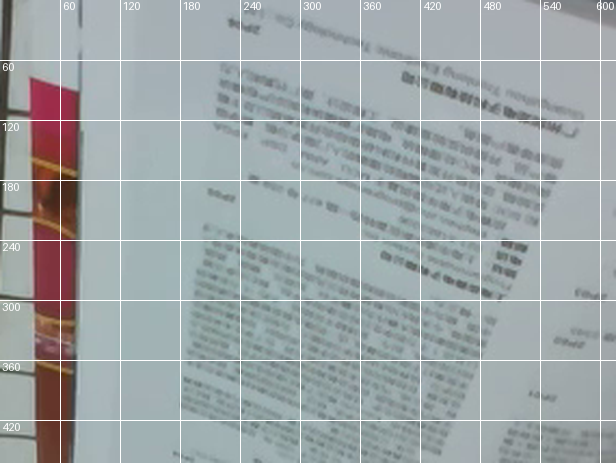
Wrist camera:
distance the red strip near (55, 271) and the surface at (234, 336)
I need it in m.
0.057m
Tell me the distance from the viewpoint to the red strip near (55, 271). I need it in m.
0.379m
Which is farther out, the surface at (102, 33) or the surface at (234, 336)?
The surface at (234, 336)
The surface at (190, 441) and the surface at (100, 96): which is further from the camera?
The surface at (190, 441)
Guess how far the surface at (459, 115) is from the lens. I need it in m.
0.288m
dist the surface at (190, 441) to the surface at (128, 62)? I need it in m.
0.158m
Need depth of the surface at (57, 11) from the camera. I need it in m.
0.303m
